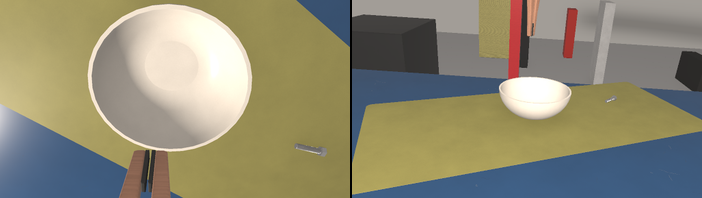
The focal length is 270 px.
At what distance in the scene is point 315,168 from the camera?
309mm

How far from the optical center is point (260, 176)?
1.044ft

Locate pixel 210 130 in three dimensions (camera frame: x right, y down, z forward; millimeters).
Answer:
(31, 28, 242)

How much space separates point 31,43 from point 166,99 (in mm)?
133

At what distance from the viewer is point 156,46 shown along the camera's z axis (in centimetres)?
23.9

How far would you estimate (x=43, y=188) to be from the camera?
13.36 inches

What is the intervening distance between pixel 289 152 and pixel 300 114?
0.050 metres

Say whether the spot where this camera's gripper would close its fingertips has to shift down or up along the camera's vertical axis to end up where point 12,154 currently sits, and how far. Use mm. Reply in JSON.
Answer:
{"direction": "down", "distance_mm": 38}

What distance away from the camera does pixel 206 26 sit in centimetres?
21.4

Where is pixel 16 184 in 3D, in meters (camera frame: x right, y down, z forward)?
(-0.197, 0.107, 0.337)

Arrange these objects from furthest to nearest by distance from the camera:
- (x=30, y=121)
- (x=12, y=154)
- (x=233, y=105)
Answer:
(x=12, y=154), (x=30, y=121), (x=233, y=105)

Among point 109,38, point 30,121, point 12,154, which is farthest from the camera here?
point 12,154

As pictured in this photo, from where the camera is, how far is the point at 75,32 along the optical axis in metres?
0.238

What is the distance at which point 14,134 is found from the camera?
0.977 ft

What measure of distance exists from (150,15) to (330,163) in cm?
25.6

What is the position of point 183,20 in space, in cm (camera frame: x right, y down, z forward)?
(0.7, -6.2, 21.6)

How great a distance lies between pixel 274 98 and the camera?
0.266 metres

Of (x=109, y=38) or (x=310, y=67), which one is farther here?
(x=310, y=67)

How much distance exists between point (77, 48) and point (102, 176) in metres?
0.160

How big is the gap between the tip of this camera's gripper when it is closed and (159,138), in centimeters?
12.4

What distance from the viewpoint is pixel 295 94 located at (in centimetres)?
26.3

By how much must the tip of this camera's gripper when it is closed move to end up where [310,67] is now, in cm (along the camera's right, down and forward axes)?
(13.6, -5.4, 12.3)

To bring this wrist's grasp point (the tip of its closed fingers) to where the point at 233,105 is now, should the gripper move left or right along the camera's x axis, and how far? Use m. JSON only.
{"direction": "right", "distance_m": 0.061}

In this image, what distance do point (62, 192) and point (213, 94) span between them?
0.233 meters

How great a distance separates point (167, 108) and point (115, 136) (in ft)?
0.238

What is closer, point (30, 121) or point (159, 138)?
point (159, 138)
